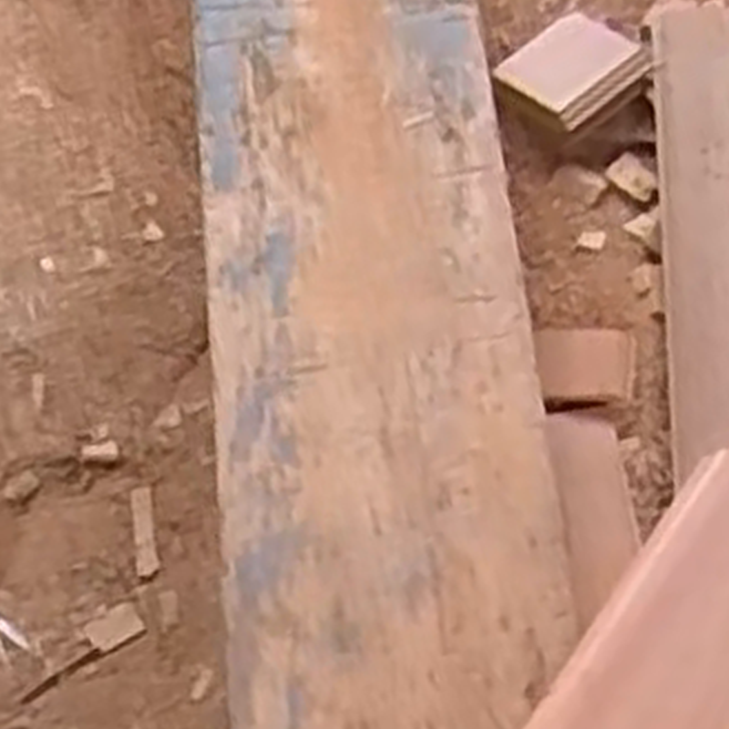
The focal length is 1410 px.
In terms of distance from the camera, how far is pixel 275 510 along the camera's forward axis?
73.6 centimetres

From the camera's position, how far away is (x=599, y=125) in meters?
1.059

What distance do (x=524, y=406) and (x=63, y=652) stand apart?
805mm

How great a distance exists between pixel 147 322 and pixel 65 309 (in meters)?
0.102

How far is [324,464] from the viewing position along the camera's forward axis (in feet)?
2.466

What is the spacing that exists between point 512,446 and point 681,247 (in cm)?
30.4

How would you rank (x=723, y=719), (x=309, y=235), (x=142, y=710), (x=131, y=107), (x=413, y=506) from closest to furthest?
(x=723, y=719) → (x=413, y=506) → (x=309, y=235) → (x=142, y=710) → (x=131, y=107)

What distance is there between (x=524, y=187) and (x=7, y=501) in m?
0.728

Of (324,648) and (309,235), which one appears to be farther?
(309,235)

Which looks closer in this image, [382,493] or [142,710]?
[382,493]

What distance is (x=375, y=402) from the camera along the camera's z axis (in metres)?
0.772

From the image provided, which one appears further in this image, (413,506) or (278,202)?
(278,202)

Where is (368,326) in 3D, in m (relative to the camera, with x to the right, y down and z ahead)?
(0.003, -0.021, 0.795)

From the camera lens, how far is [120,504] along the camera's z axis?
1.512 meters

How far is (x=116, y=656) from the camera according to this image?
1416 mm

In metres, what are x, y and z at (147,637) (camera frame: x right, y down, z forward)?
(-0.221, 0.278, 1.430)

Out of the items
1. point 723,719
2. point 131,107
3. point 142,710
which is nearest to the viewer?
point 723,719

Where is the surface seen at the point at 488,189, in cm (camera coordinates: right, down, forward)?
(7.5, -10.5, 85.0)

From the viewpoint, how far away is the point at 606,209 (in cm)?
103.1

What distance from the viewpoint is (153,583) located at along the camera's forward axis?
146.2cm

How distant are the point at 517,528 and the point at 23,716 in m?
0.815

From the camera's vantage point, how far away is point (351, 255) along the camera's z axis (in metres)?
0.820

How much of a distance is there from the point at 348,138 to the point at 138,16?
1020 mm
